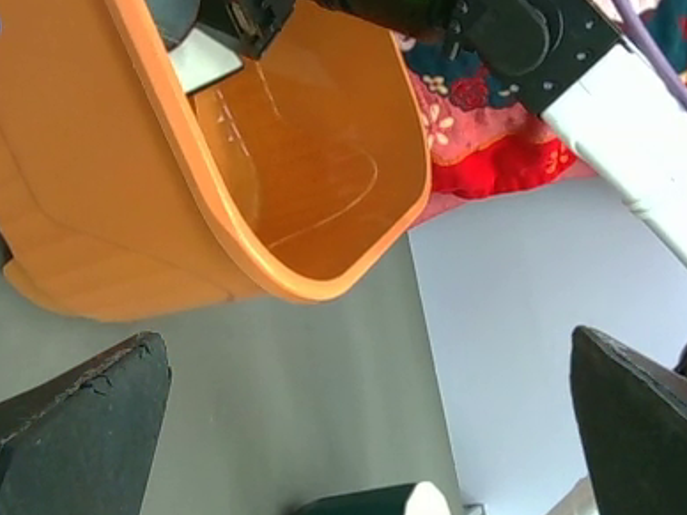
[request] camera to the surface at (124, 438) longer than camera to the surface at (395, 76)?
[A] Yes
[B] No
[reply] B
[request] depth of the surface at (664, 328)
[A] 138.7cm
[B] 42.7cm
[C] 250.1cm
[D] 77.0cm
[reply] D
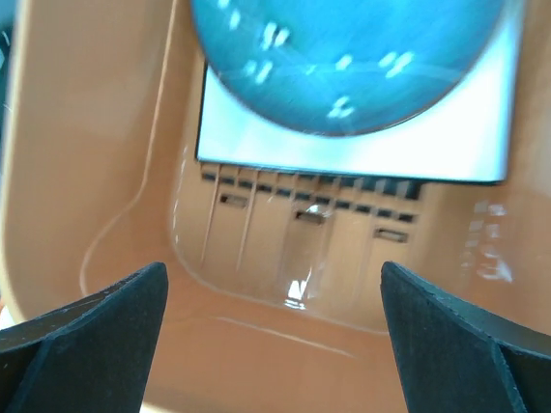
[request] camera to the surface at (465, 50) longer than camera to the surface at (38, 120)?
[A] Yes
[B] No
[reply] A
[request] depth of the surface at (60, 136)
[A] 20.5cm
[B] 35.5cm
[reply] A
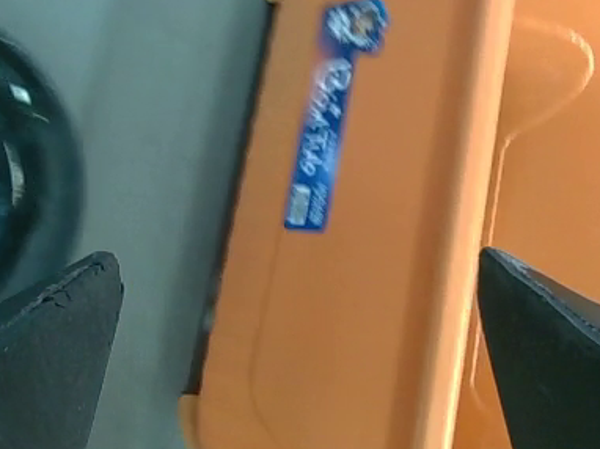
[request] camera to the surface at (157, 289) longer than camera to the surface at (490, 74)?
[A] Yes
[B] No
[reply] A
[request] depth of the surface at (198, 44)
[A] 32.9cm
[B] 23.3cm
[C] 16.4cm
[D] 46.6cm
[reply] A
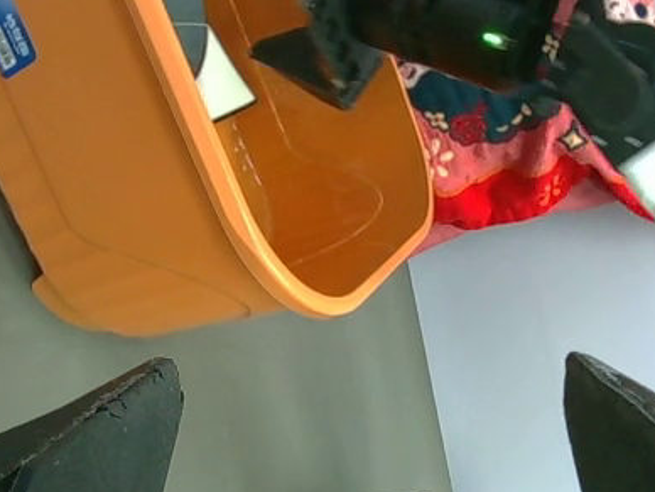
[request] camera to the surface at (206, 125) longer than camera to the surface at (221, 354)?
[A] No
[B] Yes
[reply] A
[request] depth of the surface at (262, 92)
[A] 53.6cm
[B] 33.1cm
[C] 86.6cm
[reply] A
